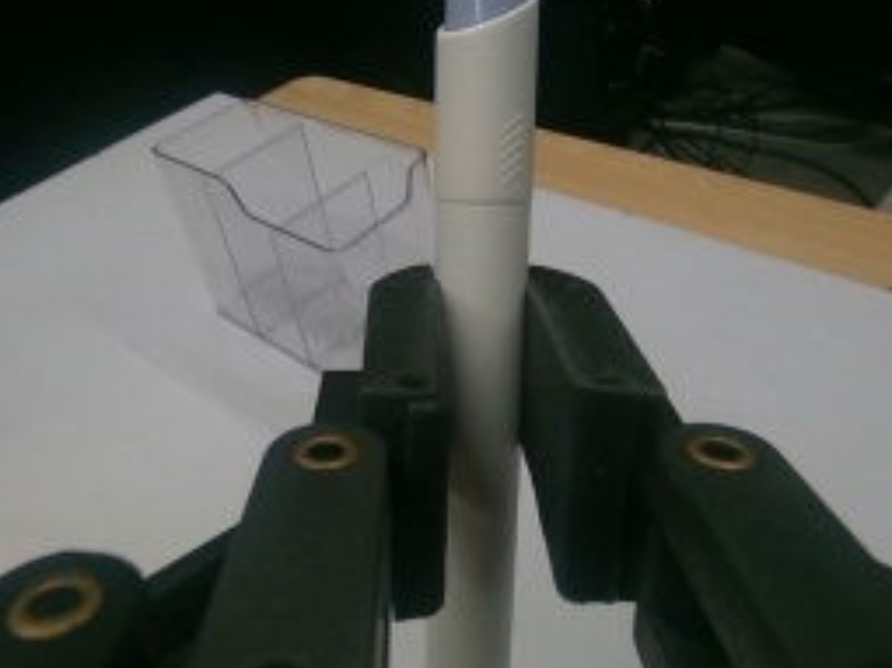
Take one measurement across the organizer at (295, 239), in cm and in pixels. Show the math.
Real size ≈ 11.4 cm
Edges: (253, 333), (318, 119)
Apparent size = √((318 - 253)² + (333 - 119)²) = 224 px
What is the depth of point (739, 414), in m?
0.312
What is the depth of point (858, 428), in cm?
29.9
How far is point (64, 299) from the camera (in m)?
0.456
